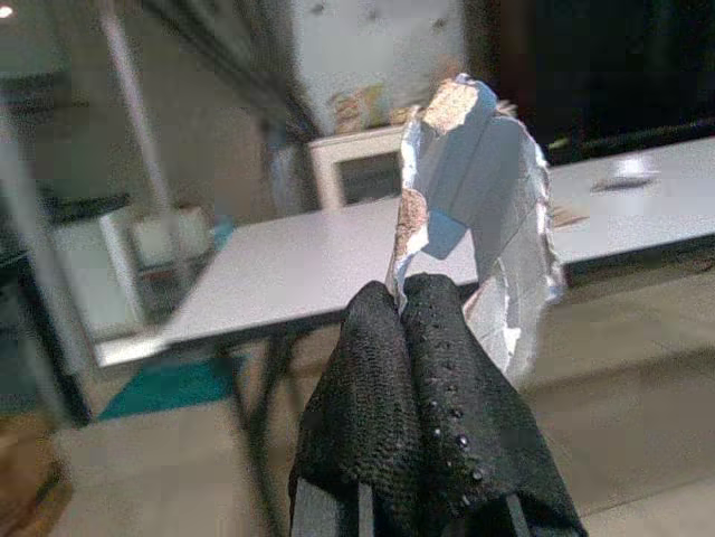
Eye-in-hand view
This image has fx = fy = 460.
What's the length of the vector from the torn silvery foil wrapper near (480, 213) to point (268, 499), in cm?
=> The Euclidean distance from the torn silvery foil wrapper near (480, 213) to point (268, 499) measures 73.6 cm.
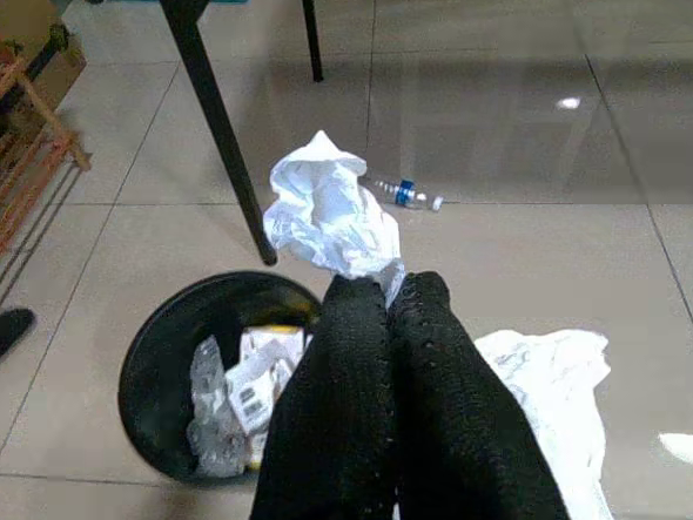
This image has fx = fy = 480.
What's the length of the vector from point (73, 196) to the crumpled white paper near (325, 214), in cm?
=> The Euclidean distance from point (73, 196) to the crumpled white paper near (325, 214) measures 113.1 cm.
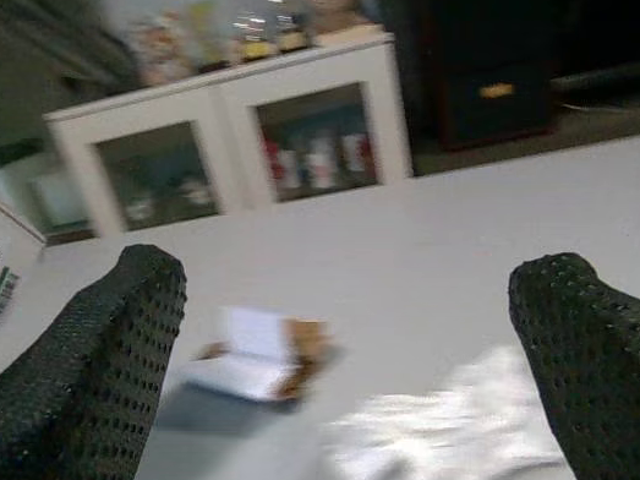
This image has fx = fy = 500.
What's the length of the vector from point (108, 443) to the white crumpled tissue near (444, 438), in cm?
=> The Euclidean distance from point (108, 443) to the white crumpled tissue near (444, 438) measures 21.0 cm.
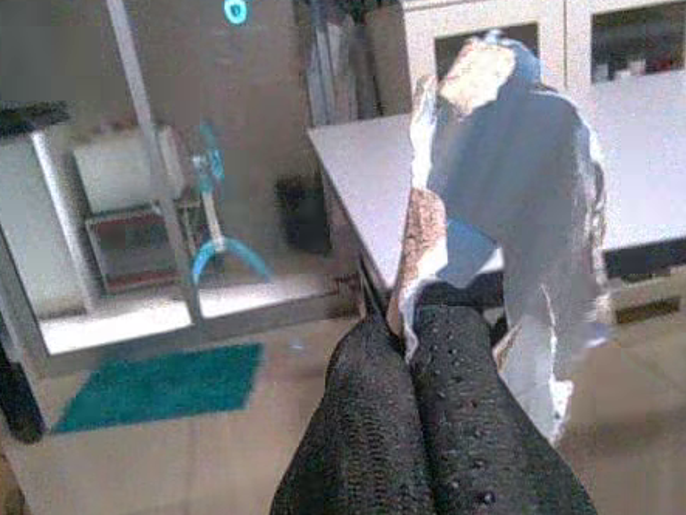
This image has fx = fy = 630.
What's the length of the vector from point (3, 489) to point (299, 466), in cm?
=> The Euclidean distance from point (3, 489) to point (299, 466) measures 121.1 cm.
